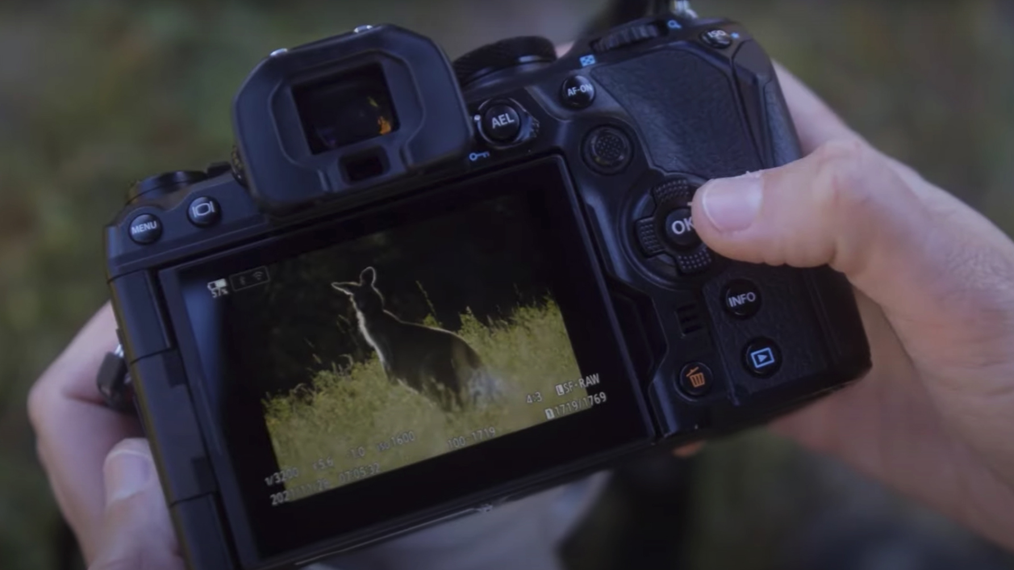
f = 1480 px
What distance separates the camera from the camera? Answer in a sentence.
Answer: The camera is separated from the camera by 27.3 cm.
What distance separates the mode dial at (503, 57) from the camera? Answer in a sentence.
Answer: The camera is separated from the mode dial at (503, 57) by 28.3 cm.
What distance separates the camera lcd screen at (407, 358) from the camera? Answer in a sentence.
Answer: The camera is separated from the camera lcd screen at (407, 358) by 27.2 cm.
What distance separates point (571, 459) from the camera? Answer in a sentence.
Answer: The camera is separated from point (571, 459) by 27.4 cm.
What distance separates point (654, 236) from the camera? Answer in a sentence.
Answer: The camera is separated from point (654, 236) by 27.6 cm.
What distance separates point (988, 348) from the camera? Answer in a sentence.
Answer: The camera is separated from point (988, 348) by 27.6 cm.
Say the depth of point (174, 374). Answer in a sentence.
Answer: Measured from the camera, point (174, 374) is 26.9 cm away.
Please compute the straight-line distance between the mode dial at (503, 57) and the camera lcd screen at (407, 358). Answer in a sentence.
Answer: The mode dial at (503, 57) and the camera lcd screen at (407, 358) are 6.1 cm apart.
